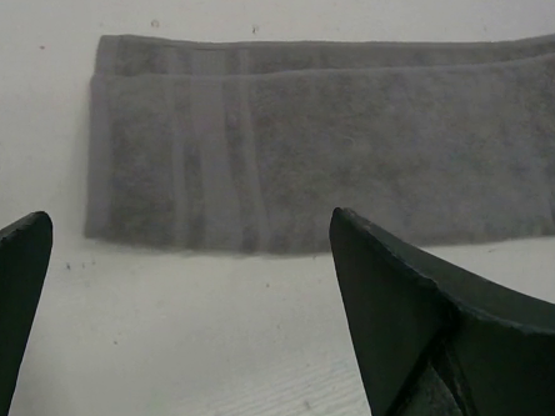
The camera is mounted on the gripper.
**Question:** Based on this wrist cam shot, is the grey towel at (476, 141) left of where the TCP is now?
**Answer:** no

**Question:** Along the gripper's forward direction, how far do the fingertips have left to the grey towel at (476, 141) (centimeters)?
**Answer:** roughly 20.9 centimeters

